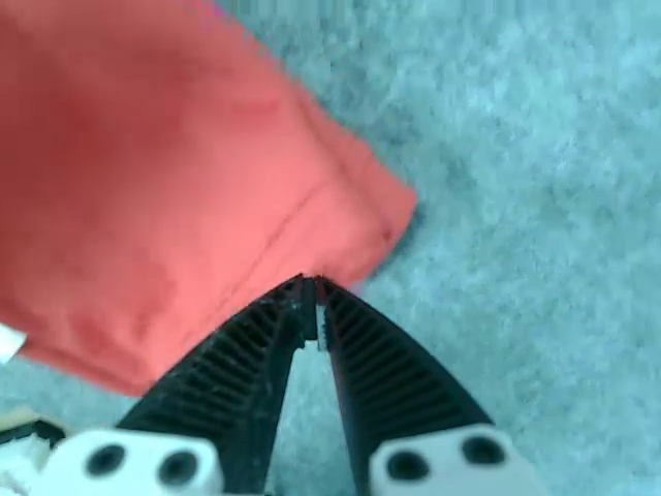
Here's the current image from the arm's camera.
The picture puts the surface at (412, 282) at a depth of 7.1in.
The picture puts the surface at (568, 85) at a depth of 5.5in.
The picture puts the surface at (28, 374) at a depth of 9.1in.
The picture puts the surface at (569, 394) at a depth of 7.9in.
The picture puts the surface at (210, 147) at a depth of 5.8in.
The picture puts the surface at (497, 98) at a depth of 5.6in.
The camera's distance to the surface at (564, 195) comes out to 6.1in.
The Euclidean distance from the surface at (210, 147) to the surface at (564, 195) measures 4.6in.
